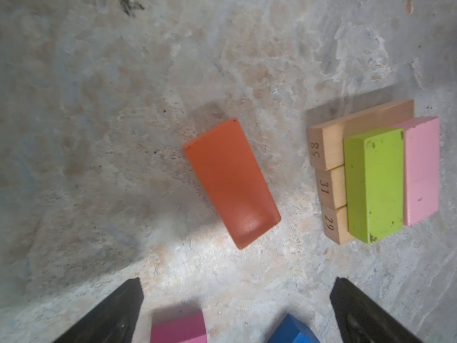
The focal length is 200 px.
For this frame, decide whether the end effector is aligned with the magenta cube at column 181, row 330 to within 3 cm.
Nope.
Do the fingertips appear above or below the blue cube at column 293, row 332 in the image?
Above.
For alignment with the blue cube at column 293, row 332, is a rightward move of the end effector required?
Yep.
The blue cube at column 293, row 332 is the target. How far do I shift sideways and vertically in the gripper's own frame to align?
4.0 cm right and 6.6 cm down.
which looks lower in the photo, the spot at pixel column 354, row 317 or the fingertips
The spot at pixel column 354, row 317.
